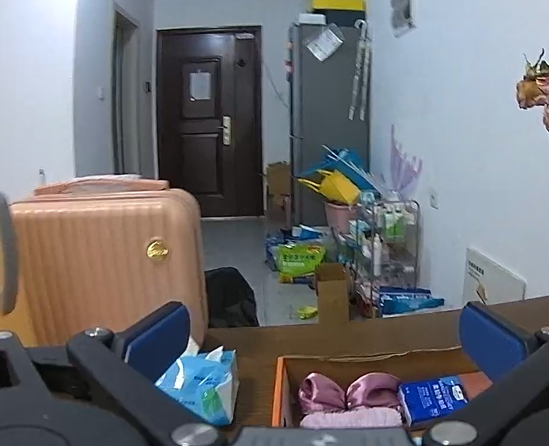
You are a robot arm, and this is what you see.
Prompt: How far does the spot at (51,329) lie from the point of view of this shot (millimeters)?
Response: 554 millimeters, roughly.

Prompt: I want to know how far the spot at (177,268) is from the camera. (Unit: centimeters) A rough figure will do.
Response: It's roughly 55 centimeters from the lens.

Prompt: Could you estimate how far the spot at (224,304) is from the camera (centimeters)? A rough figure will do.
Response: 128 centimeters.

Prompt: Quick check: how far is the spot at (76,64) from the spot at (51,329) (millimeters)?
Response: Just about 2468 millimeters.

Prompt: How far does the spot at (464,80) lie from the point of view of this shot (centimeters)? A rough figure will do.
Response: 156 centimeters from the camera.

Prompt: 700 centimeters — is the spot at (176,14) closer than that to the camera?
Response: yes

